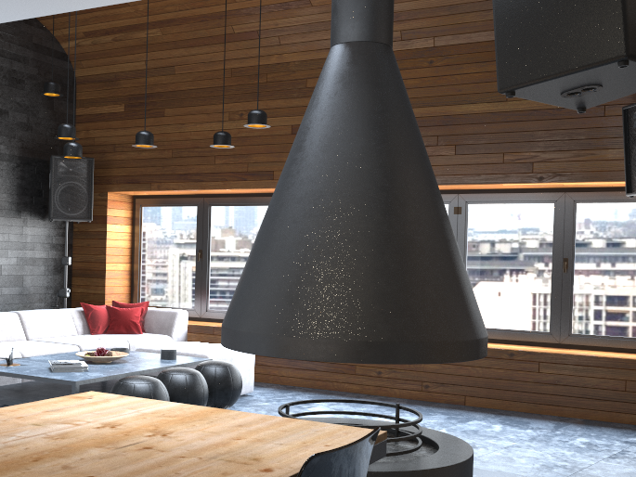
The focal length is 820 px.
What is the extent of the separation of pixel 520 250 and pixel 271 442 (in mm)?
5733

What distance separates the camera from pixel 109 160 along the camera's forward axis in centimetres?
919

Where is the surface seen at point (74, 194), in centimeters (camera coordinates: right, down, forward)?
(-261, -48, 871)

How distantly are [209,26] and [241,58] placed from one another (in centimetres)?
45

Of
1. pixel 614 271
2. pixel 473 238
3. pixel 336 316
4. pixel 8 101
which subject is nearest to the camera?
pixel 336 316

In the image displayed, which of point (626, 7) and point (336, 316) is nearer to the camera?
point (626, 7)

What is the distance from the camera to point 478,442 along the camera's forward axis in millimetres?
5826

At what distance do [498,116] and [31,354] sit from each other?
175 inches

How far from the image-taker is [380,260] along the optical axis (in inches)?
130

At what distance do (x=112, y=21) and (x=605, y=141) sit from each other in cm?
505

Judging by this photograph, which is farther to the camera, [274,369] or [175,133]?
[175,133]

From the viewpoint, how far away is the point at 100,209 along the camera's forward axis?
363 inches

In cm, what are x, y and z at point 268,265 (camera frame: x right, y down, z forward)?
(-21, 12, 345)

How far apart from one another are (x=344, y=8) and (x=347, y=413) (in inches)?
75.4

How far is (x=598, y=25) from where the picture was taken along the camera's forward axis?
255cm

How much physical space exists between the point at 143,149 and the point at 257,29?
6.16 feet

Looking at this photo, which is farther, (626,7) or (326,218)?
(326,218)

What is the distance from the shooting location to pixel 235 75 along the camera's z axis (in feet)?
27.9

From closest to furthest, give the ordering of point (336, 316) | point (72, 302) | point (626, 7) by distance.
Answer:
point (626, 7) → point (336, 316) → point (72, 302)

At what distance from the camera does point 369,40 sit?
3.67m

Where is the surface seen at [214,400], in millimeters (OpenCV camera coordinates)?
(-769, 1199, 6010)

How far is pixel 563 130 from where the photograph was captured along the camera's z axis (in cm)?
709

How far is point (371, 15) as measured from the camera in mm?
3675
